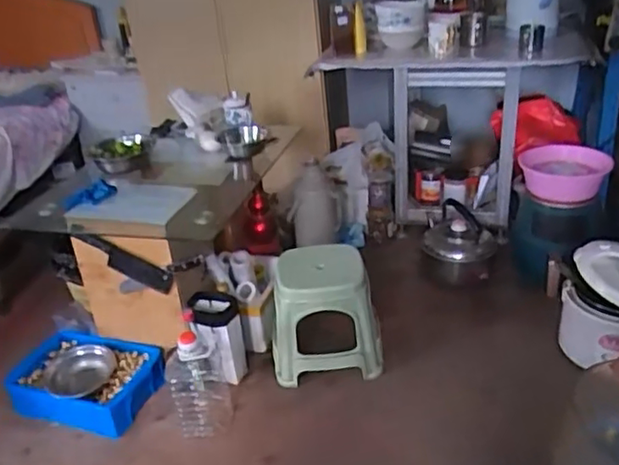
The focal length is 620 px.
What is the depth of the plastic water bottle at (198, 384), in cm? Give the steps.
Edges: (185, 331), (214, 435)
Physical size ≈ 27.8 cm
Size in pixels = √((214 − 185)² + (435 − 331)²) = 108 px
Distance = focal length × physical size / size in pixels = 620 × 27.8 / 108 = 159.6 cm
